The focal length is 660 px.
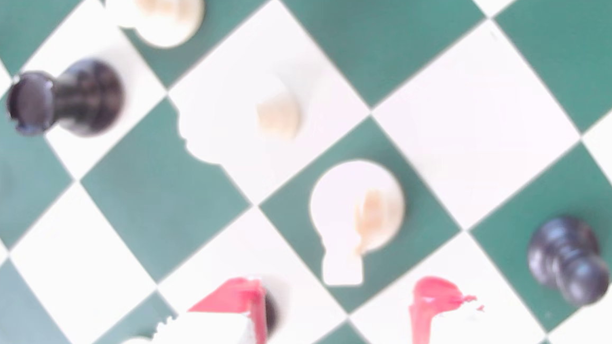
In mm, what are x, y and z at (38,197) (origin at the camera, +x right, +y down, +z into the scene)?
(-79, 8, 176)

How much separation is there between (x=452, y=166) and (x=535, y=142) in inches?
0.85

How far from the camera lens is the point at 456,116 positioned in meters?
0.15

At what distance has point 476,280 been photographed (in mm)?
158

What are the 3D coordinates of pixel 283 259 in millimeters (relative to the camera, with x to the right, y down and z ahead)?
(-6, 22, 165)

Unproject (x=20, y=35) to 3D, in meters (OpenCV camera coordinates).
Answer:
(-0.086, -0.040, 0.171)

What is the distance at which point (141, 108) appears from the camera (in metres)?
0.17

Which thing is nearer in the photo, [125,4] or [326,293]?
[125,4]

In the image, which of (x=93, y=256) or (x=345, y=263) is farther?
(x=93, y=256)

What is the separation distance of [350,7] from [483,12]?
0.03 metres

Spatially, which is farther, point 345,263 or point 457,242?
point 457,242

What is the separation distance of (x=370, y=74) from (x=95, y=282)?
9.7cm

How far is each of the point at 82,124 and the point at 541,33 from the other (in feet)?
0.38

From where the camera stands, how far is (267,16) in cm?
15.9

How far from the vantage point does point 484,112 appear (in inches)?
6.02

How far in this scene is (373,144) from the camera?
0.16 m

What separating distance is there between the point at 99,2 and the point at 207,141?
0.213 feet

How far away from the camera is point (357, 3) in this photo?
155 mm

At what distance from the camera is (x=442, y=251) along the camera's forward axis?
0.16m

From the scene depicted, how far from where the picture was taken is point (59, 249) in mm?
177

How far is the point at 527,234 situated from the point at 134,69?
0.361 ft
